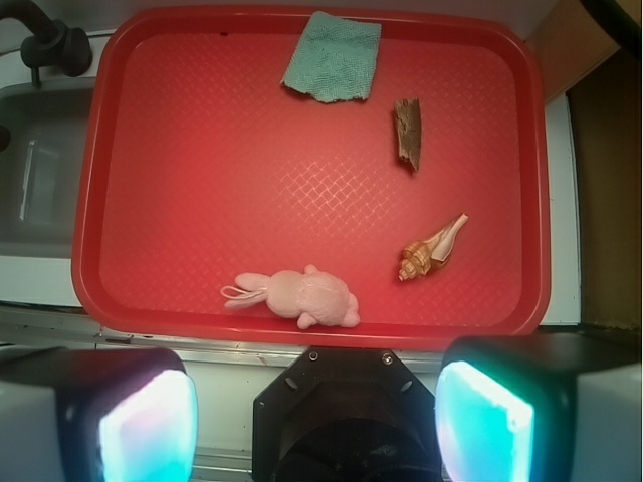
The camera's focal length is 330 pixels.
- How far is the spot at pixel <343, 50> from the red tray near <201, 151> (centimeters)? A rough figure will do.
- About 16 centimeters
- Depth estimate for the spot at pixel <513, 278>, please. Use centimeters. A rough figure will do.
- About 29 centimeters
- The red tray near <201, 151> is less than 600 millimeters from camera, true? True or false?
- True
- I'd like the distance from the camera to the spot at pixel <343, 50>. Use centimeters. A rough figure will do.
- About 30 centimeters
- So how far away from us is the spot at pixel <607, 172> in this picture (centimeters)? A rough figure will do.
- About 27 centimeters
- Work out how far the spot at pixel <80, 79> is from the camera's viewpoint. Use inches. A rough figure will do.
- About 12 inches
